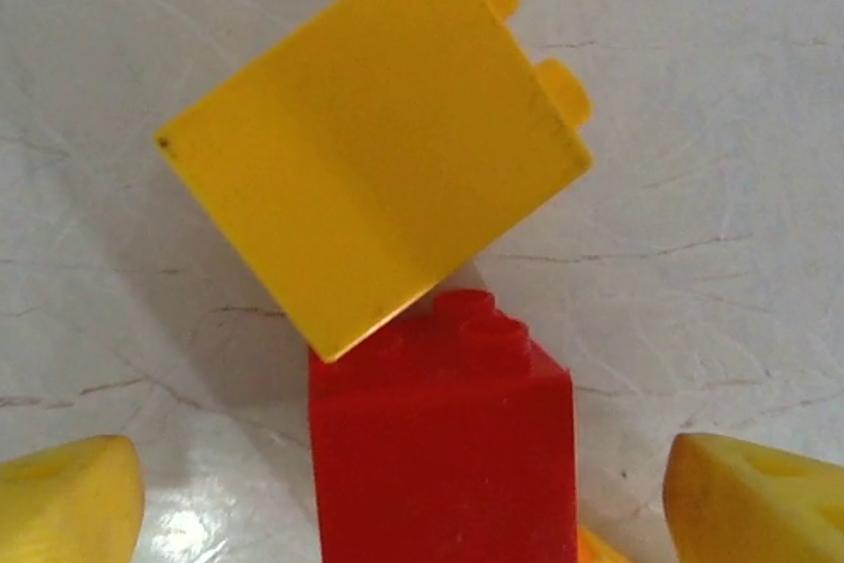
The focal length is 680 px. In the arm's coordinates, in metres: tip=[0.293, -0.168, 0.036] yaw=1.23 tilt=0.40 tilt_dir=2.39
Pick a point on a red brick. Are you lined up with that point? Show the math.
Red brick: pixel (440, 473)
Where the gripper would land: (401, 472)
Offset right in the image ≈ 0.002 m
Offset up in the image ≈ 0.006 m
Image right, in the arm's axes = (cos(yaw), sin(yaw)) = (cos(1.23), sin(1.23)) = (0.334, 0.942)
Image up, in the arm's axes = (-sin(yaw), cos(yaw)) = (-0.942, 0.334)
Move = offset right * image right + offset up * image up = 0.002 * (0.334, 0.942) + 0.006 * (-0.942, 0.334) = (-0.005, 0.004) m
New position = tip + move = (0.293, -0.168) + (-0.005, 0.004) = (0.288, -0.164) m
Distance to move = sqrt((-0.005)^2 + 0.004^2) = 0.006 m
Lined up (within 0.02 m)? 0.006 < 0.02, so yes
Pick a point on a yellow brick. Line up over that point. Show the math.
Yellow brick: pixel (372, 139)
Where the gripper would land: (401, 472)
Offset right in the image ≈ -0.005 m
Offset up in the image ≈ 0.045 m
Image right, in the arm's axes = (cos(yaw), sin(yaw)) = (cos(1.23), sin(1.23)) = (0.334, 0.942)
Image up, in the arm's axes = (-sin(yaw), cos(yaw)) = (-0.942, 0.334)
Move = offset right * image right + offset up * image up = -0.005 * (0.334, 0.942) + 0.045 * (-0.942, 0.334) = (-0.044, 0.010) m
New position = tip + move = (0.293, -0.168) + (-0.044, 0.010) = (0.249, -0.158) m
Distance to move = sqrt((-0.044)^2 + 0.010^2) = 0.045 m
Lined up before moving (within 0.02 m)? 0.045 >= 0.02, so no
